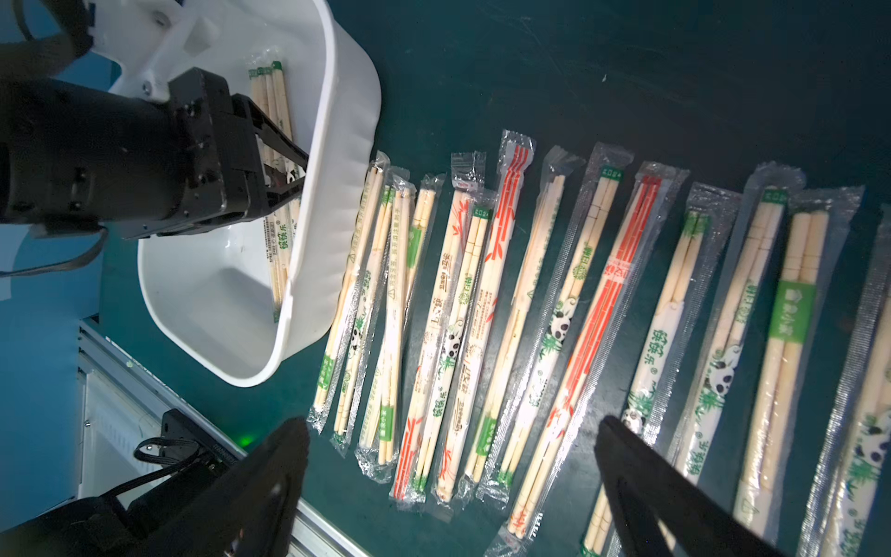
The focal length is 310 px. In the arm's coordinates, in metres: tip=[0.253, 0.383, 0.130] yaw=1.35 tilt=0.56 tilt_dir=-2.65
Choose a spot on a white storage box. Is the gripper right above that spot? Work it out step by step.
White storage box: pixel (202, 273)
Where the gripper would land: (514, 342)
Offset right in the image ≈ -0.275 m
Offset up in the image ≈ 0.033 m
Image right, in the arm's axes = (cos(yaw), sin(yaw)) = (cos(1.35), sin(1.35)) = (0.219, 0.976)
Image up, in the arm's axes = (-sin(yaw), cos(yaw)) = (-0.976, 0.219)
Move = offset right · image right + offset up · image up = -0.275 · (0.219, 0.976) + 0.033 · (-0.976, 0.219) = (-0.092, -0.261) m
Target = tip + move = (0.253, 0.383) + (-0.092, -0.261) = (0.161, 0.122) m
Distance to move = √((-0.092)² + (-0.261)²) = 0.277 m
Lined up (within 0.02 m)? 0.277 ≥ 0.02, so no
